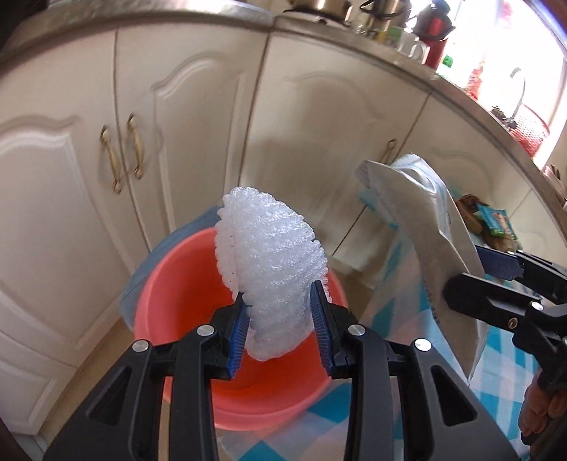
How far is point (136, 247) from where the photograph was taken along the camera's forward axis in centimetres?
44.3

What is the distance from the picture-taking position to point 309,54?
16.50 inches

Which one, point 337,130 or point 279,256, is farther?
point 337,130

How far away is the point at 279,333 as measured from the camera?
0.09 meters

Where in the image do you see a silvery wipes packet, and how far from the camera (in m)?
[430, 227], 0.085 m

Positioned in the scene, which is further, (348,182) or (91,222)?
(348,182)

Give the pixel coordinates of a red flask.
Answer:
(435, 35)

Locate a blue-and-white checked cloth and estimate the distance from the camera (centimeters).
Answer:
(386,314), 23.7 centimeters

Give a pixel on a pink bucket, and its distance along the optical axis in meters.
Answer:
(169, 285), 0.216 meters

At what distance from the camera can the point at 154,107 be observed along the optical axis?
0.30m

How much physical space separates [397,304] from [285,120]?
53.7 cm

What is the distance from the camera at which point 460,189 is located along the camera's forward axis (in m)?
0.43

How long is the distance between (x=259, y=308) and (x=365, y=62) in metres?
0.55

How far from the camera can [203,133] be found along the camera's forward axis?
1.537 ft

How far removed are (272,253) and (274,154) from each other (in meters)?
0.61

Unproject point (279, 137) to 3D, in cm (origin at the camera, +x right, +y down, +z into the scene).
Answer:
(-1.0, -27.2, 61.1)

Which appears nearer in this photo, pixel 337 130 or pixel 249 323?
pixel 249 323

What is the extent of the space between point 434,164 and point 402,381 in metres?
0.56

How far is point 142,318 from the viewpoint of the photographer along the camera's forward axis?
0.16 meters

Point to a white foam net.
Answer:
(270, 271)

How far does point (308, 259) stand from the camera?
0.11m

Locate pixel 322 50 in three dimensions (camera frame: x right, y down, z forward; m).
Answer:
(0.094, -0.433, 0.401)
